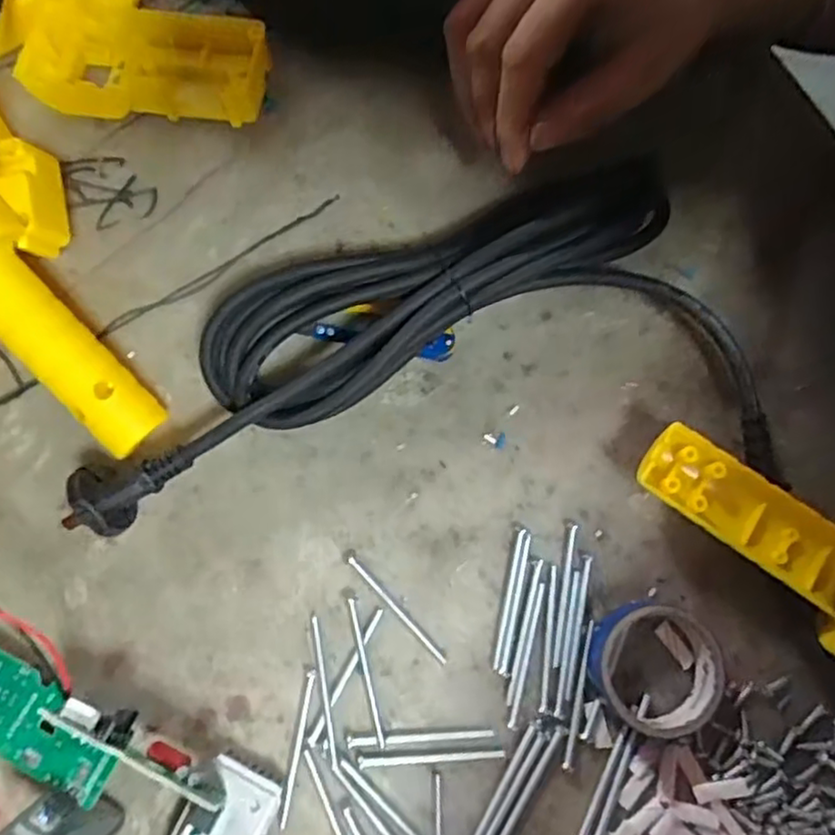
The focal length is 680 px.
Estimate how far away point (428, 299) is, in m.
0.28
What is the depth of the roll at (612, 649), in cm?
28.8
